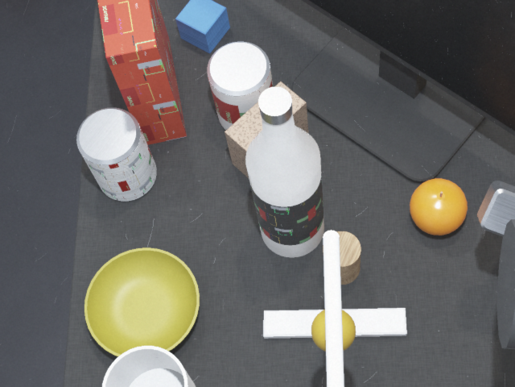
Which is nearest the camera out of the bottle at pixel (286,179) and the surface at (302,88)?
bottle at pixel (286,179)
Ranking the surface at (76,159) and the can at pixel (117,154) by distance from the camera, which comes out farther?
surface at (76,159)
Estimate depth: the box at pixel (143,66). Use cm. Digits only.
101.7
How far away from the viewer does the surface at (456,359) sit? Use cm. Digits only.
103.0
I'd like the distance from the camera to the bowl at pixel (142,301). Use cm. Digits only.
108.5
